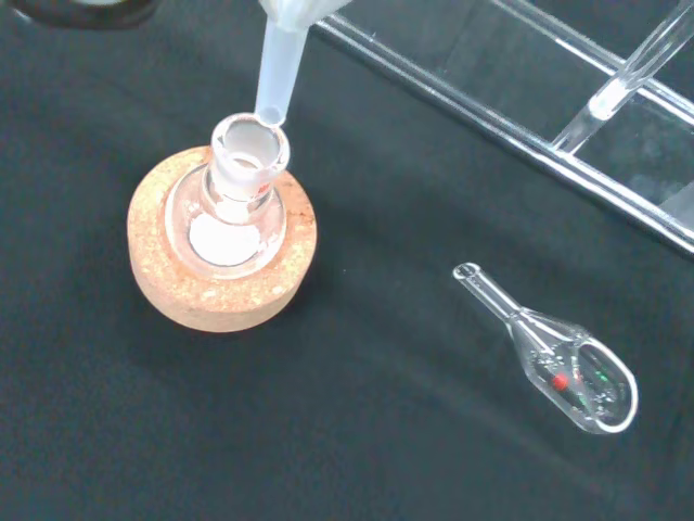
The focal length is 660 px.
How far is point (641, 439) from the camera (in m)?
0.330
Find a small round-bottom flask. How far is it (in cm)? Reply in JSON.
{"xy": [225, 216], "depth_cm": 26.1}
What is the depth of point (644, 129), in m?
0.413
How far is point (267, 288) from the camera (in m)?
0.277
